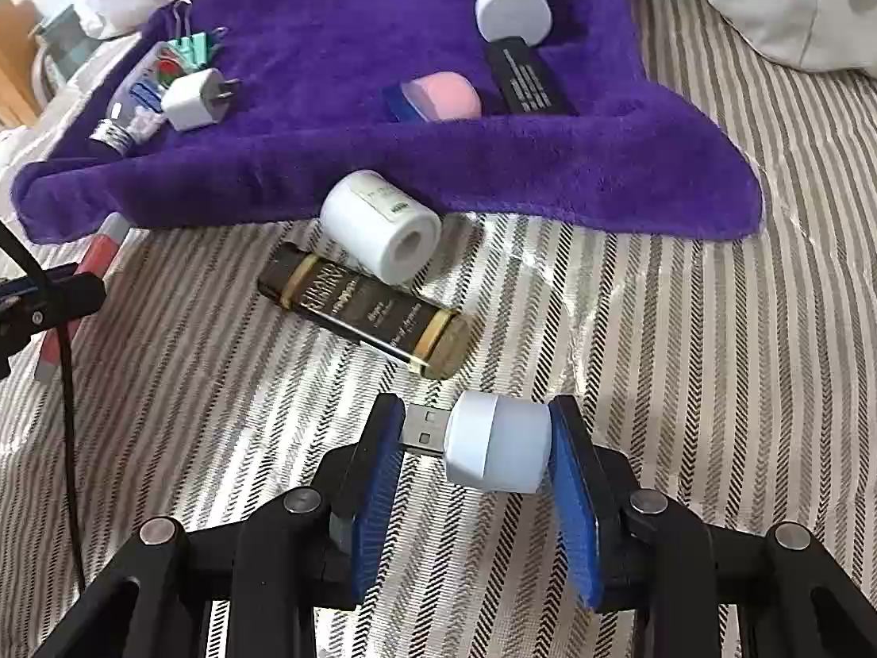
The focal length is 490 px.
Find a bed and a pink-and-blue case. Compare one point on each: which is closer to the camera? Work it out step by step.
Bed: at (824, 252), depth ≈ 15.2 cm
Pink-and-blue case: at (435, 98), depth ≈ 18.4 cm
Compare the depths: 15.2 < 18.4
Closer to the camera: bed
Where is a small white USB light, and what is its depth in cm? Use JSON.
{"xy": [490, 443], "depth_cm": 9.9}
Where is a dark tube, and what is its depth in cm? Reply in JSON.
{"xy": [363, 320], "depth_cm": 15.2}
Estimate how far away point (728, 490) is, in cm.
11.8
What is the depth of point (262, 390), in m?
0.154
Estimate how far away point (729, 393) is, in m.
0.132
